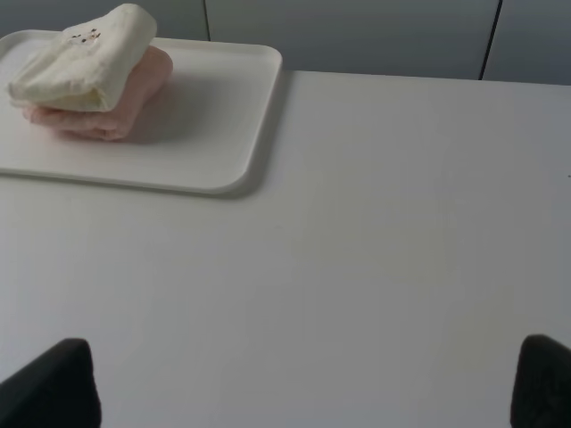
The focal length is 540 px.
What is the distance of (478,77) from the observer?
76.9 centimetres

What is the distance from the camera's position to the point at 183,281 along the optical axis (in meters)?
0.467

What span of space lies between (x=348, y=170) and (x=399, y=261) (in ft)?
0.400

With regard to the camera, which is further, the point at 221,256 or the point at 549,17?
the point at 549,17

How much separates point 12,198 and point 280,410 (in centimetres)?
33.8

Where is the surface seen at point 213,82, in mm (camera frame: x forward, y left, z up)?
(670, 91, 164)

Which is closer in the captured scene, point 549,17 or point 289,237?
point 289,237

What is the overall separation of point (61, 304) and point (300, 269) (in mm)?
201

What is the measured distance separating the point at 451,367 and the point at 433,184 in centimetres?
19.6

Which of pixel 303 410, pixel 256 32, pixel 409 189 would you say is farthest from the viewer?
pixel 256 32

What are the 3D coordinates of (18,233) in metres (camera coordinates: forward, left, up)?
(0.506, 0.248, -0.016)

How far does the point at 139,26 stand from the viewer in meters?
0.595

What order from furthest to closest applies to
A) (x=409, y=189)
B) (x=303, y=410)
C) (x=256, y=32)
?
(x=256, y=32), (x=409, y=189), (x=303, y=410)

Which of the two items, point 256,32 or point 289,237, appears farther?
point 256,32

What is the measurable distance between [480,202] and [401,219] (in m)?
0.080

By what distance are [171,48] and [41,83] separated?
21.1cm

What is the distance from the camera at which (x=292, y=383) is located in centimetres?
40.5

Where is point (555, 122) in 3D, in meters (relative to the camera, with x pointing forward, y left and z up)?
(0.605, -0.295, 0.103)

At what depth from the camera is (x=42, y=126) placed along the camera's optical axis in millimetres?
617

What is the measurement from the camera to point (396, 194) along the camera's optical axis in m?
0.533

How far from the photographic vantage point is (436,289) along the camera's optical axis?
459mm

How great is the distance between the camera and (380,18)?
72.9 cm

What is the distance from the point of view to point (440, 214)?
51.6 cm
